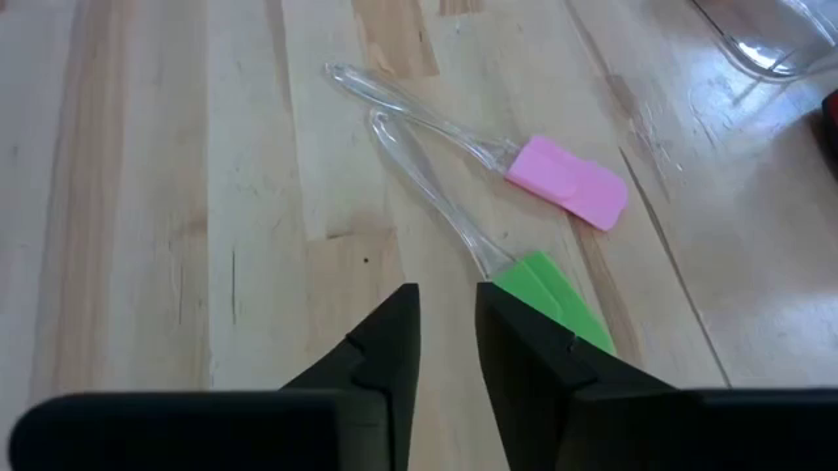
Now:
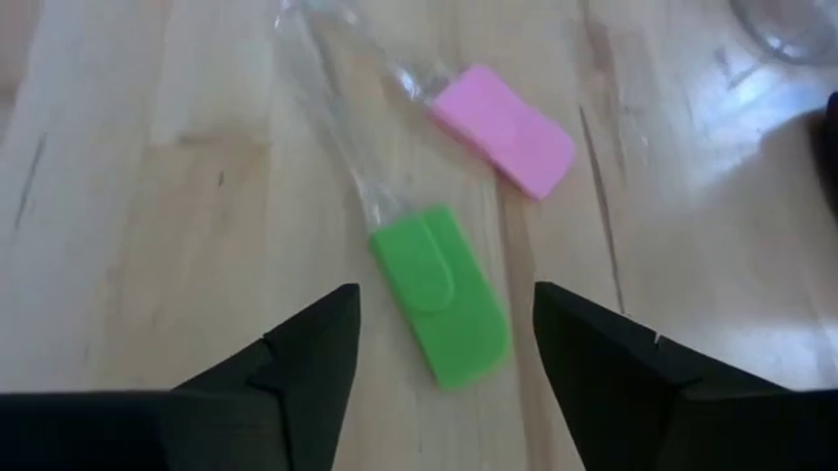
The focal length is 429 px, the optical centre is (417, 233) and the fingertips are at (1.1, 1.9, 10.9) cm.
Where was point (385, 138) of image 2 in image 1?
[478, 205]
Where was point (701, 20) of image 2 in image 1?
[697, 56]
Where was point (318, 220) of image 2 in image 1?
[446, 279]
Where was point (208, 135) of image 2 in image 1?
[348, 228]
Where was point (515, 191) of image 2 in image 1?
[586, 226]
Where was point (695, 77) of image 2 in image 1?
[706, 105]
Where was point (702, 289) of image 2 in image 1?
[753, 279]
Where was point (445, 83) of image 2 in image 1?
[515, 156]
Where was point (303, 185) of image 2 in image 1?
[427, 254]
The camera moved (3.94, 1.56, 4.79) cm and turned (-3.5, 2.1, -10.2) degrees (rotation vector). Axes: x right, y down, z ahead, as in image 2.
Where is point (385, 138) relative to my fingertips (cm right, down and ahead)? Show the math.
Match in image 1: (478, 205)
Lens distortion: small
Without the rotation = (478, 205) rotated by (3.5, -2.1, 10.2) degrees = (469, 189)
Shift in x = 469 - 385 = 84 px
Pixels from centre = 469 - 417 = 52 px
Depth = (focal length * move right - pixels from centre * move ahead) / shift = (429 * 3.94 - 52 * 4.79) / 84 = (1690.26 - 249.08) / 84 = 1441.18 / 84 = 17.2 cm
Right of the camera = (x - centre x) * depth / focal length = (385 - 417) * 17.2 / 429 = -1.3 cm
Down from the camera = (y - centre y) * depth / focal length = (138 - 233) * 17.2 / 429 = -3.8 cm
From the fingertips = (right, down, depth) - fingertips = (-1.3, -3.8, 17.2) - (1.1, 1.9, 10.9) = (-2.4, -5.7, 6.3) cm
Between the fingers? no
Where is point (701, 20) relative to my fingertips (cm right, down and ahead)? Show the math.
Match in image 1: (697, 56)
Lens distortion: small
Without the rotation = (697, 56) rotated by (3.5, -2.1, 10.2) degrees = (710, 81)
Shift in y = 81 - 20 = 61 px
Pixels from centre = 81 - 233 = -152 px
Depth = (focal length * move down - pixels from centre * move ahead) / shift = (429 * 1.56 - (-152) * 4.79) / 61 = (669.24 - (-728.08)) / 61 = 1397.32 / 61 = 22.9 cm
Right of the camera ≈ 15.4 cm
Down from the camera ≈ -11.5 cm
From the fingertips = (right, down, depth) - fingertips = (15.4, -11.5, 22.9) - (1.1, 1.9, 10.9) = (14.3, -13.4, 12.0) cm
Between the fingers? no
